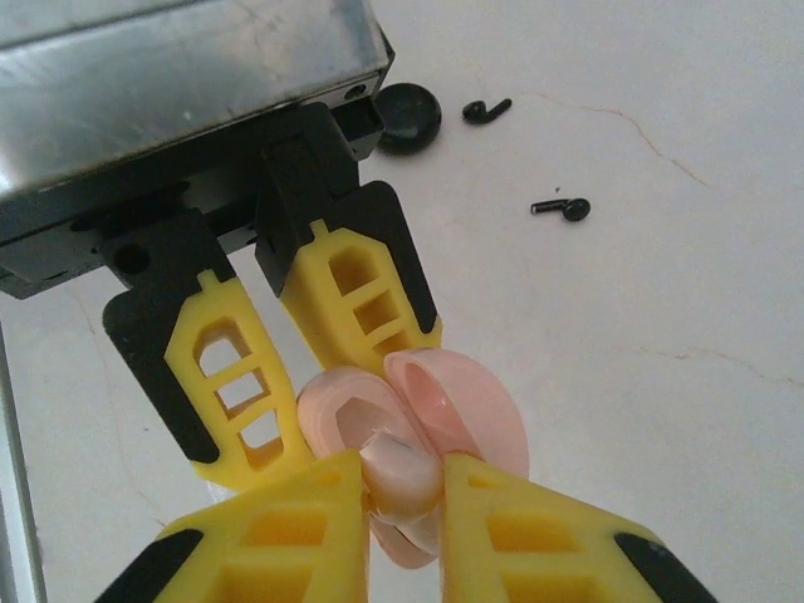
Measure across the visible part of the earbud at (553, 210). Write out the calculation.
Actual size ~ 3.3 cm
Endpoints: (530, 210), (589, 210)
Size in the image = 589 - 530 = 59 px
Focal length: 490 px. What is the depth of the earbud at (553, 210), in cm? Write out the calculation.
Distance = focal length * actual size / size in the image = 490 * 3.3 / 59 = 27.4 cm
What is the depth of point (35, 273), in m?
0.103
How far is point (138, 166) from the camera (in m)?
0.089
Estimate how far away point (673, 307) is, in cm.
26.7
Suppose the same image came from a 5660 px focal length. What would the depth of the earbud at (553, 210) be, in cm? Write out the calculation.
Distance = focal length * actual size / size in the image = 5660 * 3.3 / 59 = 316.6 cm
